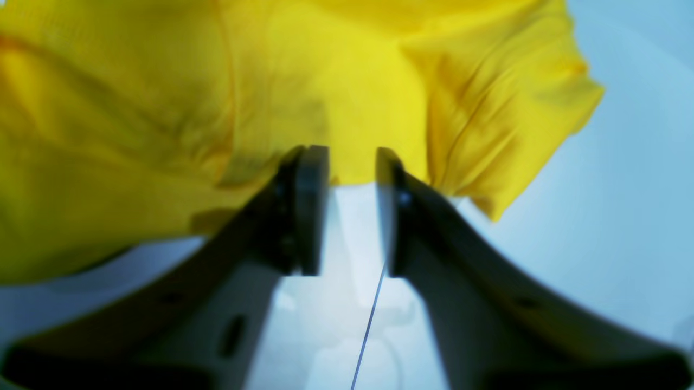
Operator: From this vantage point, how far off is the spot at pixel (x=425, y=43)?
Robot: 160 millimetres
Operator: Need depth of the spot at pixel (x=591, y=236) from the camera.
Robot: 234 millimetres
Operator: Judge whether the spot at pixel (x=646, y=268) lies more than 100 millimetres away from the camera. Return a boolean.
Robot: True
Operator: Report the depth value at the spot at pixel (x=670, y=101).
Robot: 243 millimetres
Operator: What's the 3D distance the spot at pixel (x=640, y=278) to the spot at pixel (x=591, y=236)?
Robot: 66 millimetres
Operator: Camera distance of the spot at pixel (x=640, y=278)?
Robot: 247 millimetres
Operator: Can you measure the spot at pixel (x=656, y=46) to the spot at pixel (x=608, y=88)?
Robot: 63 millimetres
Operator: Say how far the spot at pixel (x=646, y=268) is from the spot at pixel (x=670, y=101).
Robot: 142 millimetres
